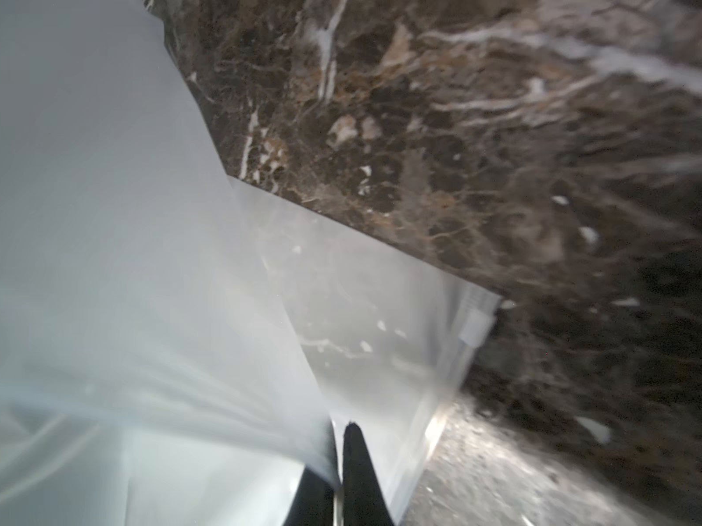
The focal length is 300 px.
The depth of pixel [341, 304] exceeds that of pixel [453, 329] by 2.7 cm.
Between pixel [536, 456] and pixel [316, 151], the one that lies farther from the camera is pixel [316, 151].
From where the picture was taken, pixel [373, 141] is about 12.7 cm away.
